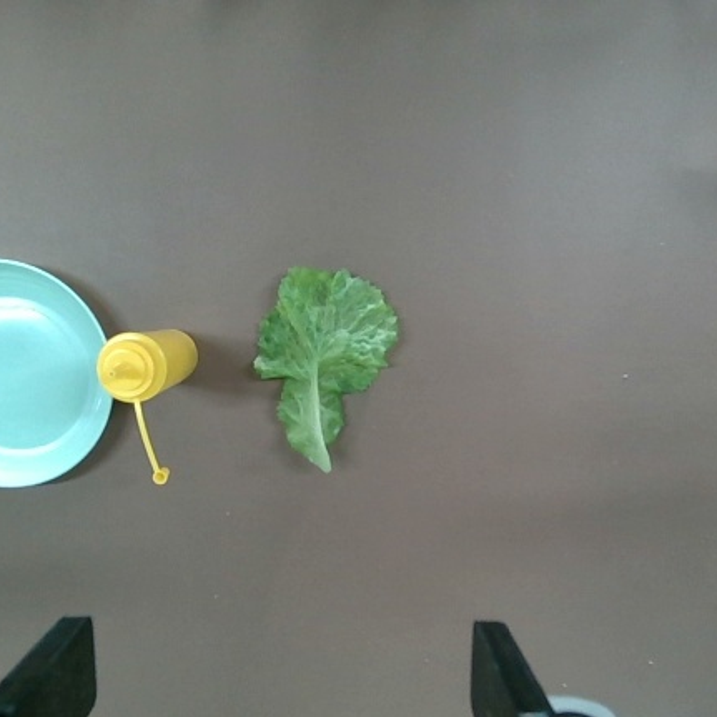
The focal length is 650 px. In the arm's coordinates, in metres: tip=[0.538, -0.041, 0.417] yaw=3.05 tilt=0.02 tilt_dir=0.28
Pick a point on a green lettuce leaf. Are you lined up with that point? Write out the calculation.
Green lettuce leaf: at (330, 333)
Spot straight below the gripper: (323, 414)
Offset right in the picture ~ 0.006 m
Offset up in the picture ~ 0.070 m
Picture right, in the arm's axes = (cos(yaw), sin(yaw)) = (cos(3.05), sin(3.05)) = (-0.996, 0.091)
Picture up, in the arm's axes = (-sin(yaw), cos(yaw)) = (-0.091, -0.996)
Move = offset right * picture right + offset up * picture up = 0.006 * (-0.996, 0.091) + 0.070 * (-0.091, -0.996) = (-0.012, -0.069) m
Target = tip + move = (0.538, -0.041) + (-0.012, -0.069) = (0.526, -0.110) m
Length of the move = sqrt((-0.012)**2 + (-0.069)**2) = 0.070 m
Lined up (within 0.02 m)? 0.070 >= 0.02, so no
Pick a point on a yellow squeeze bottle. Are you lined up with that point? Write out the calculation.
Yellow squeeze bottle: at (140, 365)
Spot straight below the gripper: (323, 414)
Offset right in the picture ~ -0.117 m
Offset up in the picture ~ 0.053 m
Picture right, in the arm's axes = (cos(yaw), sin(yaw)) = (cos(3.05), sin(3.05)) = (-0.996, 0.091)
Picture up, in the arm's axes = (-sin(yaw), cos(yaw)) = (-0.091, -0.996)
Move = offset right * picture right + offset up * picture up = -0.117 * (-0.996, 0.091) + 0.053 * (-0.091, -0.996) = (0.112, -0.063) m
Target = tip + move = (0.538, -0.041) + (0.112, -0.063) = (0.650, -0.104) m
Length of the move = sqrt(0.112**2 + (-0.063)**2) = 0.129 m
Lined up (within 0.02 m)? 0.129 >= 0.02, so no
